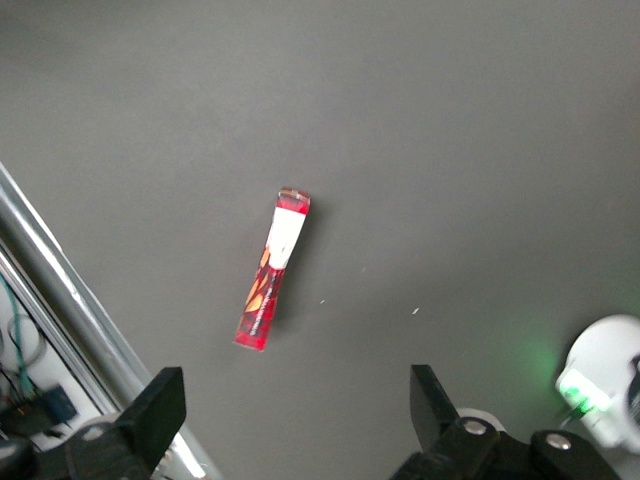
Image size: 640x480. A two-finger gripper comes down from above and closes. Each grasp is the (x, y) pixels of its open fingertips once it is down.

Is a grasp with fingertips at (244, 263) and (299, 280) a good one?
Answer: Yes

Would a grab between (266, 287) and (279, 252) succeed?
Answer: No

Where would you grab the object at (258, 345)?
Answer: [[254, 264], [291, 275]]

